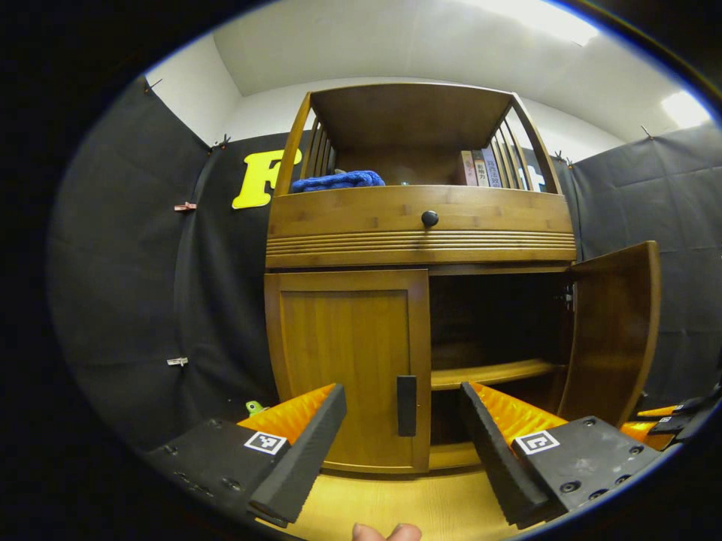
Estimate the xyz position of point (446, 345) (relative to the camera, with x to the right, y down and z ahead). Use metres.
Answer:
(0.231, 0.238, 0.607)

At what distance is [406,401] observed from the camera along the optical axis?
1.061 ft

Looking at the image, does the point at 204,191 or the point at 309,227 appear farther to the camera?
the point at 204,191

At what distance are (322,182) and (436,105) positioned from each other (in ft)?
1.496

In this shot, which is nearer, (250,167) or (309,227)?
(309,227)

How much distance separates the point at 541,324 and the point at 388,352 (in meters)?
0.352

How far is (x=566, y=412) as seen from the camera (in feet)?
0.795

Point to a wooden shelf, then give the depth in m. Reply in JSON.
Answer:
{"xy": [496, 373], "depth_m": 0.351}

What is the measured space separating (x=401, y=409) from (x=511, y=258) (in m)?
0.336

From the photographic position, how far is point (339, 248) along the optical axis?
0.390 metres

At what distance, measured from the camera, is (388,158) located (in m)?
0.816

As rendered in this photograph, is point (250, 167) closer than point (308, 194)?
No

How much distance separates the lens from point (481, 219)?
0.354m

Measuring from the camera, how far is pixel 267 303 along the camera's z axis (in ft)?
1.320

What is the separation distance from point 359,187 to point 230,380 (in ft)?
3.291

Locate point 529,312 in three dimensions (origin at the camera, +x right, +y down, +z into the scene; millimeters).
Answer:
(402, 117, 471)

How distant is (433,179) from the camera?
0.785 meters

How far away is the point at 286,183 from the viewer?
1.537ft

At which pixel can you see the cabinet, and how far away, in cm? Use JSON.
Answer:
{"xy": [417, 225], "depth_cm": 37.3}
